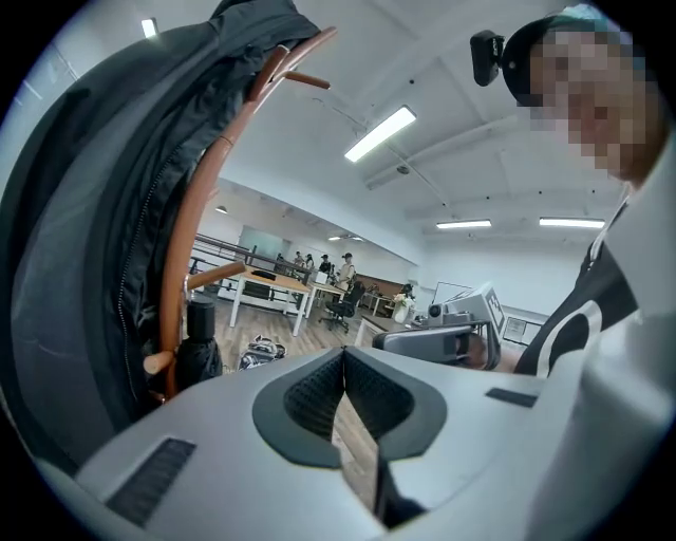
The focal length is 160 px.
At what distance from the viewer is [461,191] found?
2.723 meters

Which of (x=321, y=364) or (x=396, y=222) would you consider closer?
(x=321, y=364)

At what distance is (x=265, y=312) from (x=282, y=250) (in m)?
1.823

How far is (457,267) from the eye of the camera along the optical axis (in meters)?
3.946

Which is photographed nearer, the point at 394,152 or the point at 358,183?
the point at 394,152

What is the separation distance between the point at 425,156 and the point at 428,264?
336.2 centimetres

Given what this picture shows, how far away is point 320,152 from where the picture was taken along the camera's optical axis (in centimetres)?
294.6

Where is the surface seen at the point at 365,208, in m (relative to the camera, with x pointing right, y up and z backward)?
(0.645, 1.486, -3.752)

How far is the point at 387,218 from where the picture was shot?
4078 mm

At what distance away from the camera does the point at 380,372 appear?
6.7cm

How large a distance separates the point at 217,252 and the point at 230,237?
20.23 inches

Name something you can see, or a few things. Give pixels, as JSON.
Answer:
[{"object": "umbrella", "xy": [196, 346]}]

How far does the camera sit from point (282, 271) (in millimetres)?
3735

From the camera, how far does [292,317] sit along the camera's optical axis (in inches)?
119.23

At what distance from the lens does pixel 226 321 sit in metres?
1.906

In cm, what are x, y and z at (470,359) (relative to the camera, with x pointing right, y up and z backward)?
(14.1, -9.8, -13.0)

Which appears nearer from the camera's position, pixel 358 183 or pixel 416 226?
pixel 358 183

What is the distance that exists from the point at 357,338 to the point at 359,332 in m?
0.076
